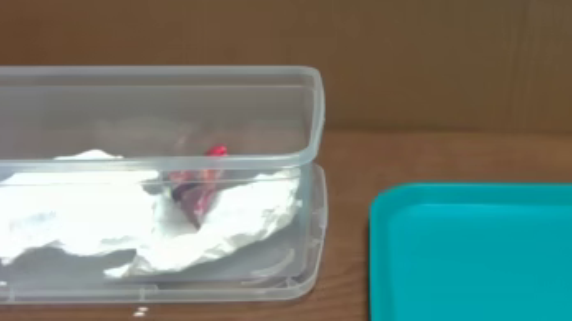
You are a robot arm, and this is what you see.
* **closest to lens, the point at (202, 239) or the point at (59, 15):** the point at (202, 239)
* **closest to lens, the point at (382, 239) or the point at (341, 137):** the point at (382, 239)
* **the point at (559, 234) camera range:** 401 mm
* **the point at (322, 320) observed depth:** 340 mm
